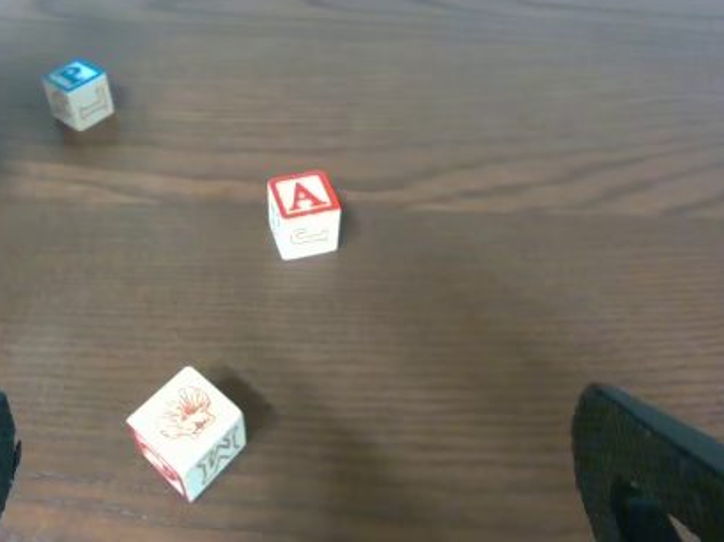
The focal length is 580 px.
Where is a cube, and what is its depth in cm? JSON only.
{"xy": [303, 208], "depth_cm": 27.8}
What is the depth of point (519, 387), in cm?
24.5
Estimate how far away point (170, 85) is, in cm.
40.6
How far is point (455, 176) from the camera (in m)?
0.338
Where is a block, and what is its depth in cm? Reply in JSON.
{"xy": [190, 434], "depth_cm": 20.1}
